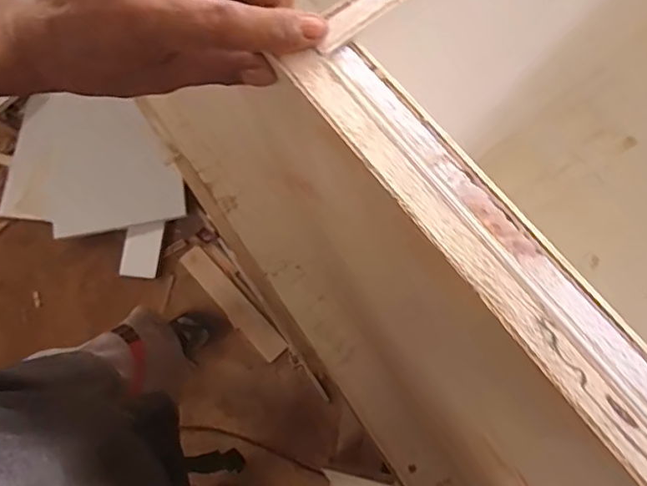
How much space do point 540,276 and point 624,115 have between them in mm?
522

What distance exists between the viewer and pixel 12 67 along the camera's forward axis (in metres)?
0.27

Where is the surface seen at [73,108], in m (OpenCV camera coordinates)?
(-0.634, -0.342, 1.409)

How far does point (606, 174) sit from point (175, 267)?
1035mm

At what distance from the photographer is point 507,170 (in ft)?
2.00

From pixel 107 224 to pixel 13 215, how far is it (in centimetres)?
26.0

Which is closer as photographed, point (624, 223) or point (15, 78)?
point (15, 78)

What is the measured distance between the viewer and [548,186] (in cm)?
61.5

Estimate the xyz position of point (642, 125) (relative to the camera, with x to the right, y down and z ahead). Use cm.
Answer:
(36.4, -13.3, 64.1)

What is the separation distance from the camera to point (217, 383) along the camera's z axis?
1.32 m

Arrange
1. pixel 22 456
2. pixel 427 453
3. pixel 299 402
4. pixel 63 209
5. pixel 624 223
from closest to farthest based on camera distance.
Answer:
pixel 22 456, pixel 427 453, pixel 624 223, pixel 299 402, pixel 63 209

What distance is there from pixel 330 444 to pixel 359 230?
0.79 metres

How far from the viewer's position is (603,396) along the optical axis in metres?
0.20

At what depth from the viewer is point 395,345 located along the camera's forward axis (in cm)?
56.5

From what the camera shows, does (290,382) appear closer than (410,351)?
No

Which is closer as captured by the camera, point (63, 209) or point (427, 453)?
point (427, 453)

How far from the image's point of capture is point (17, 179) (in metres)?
1.44

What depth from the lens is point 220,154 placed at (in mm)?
631

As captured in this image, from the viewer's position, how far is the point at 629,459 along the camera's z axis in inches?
7.68

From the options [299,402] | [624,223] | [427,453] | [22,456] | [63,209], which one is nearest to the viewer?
[22,456]

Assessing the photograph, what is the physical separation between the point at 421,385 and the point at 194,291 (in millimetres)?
916

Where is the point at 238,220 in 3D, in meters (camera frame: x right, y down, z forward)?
(-0.095, -0.025, 0.619)

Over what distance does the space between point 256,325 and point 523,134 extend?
88.2 cm
